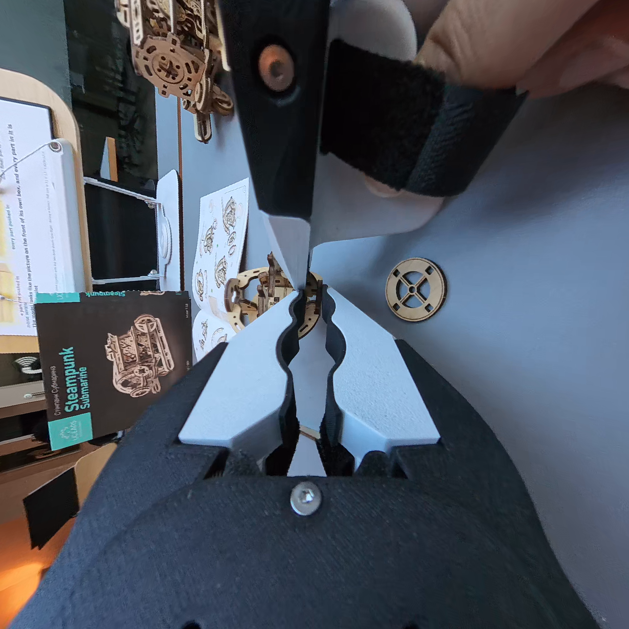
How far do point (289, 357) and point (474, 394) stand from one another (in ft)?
0.257

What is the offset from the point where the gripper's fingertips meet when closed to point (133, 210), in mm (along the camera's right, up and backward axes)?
(-767, 428, -967)

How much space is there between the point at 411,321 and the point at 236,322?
0.092 m

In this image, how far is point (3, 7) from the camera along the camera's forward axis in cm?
251.0

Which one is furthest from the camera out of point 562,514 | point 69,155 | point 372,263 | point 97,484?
point 69,155

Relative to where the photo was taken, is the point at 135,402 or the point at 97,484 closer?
the point at 97,484

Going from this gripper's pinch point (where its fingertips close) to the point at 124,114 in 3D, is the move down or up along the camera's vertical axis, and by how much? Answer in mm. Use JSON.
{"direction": "up", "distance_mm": 2609}

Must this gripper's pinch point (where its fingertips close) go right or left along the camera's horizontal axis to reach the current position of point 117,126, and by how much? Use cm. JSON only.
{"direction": "left", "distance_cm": 251.7}

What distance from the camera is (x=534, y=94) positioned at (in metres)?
0.074

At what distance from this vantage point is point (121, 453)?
61 mm

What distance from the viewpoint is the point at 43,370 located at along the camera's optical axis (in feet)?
1.027

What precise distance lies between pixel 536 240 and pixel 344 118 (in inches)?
3.07

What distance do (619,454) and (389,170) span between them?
0.108 meters

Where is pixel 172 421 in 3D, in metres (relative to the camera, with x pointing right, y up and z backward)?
(-0.037, -0.028, -0.068)

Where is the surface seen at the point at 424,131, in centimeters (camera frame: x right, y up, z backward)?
(2.7, 4.4, -6.4)

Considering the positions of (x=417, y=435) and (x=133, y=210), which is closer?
(x=417, y=435)

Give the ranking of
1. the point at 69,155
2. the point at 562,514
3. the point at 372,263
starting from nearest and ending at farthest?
1. the point at 562,514
2. the point at 372,263
3. the point at 69,155

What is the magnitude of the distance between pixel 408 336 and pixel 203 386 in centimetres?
9.6

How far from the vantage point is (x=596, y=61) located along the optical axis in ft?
0.204

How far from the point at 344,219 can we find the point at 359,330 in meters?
0.041

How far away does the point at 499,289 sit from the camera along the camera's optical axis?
0.100m

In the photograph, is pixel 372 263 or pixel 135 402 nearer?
pixel 372 263

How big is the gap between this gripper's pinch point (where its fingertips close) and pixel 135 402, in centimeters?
37.5

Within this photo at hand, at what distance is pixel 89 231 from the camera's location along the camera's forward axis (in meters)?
1.009

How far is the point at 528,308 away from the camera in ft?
0.308

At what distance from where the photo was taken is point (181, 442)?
0.064 meters

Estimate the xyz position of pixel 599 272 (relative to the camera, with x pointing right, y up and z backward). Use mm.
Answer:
(87, 13, -80)
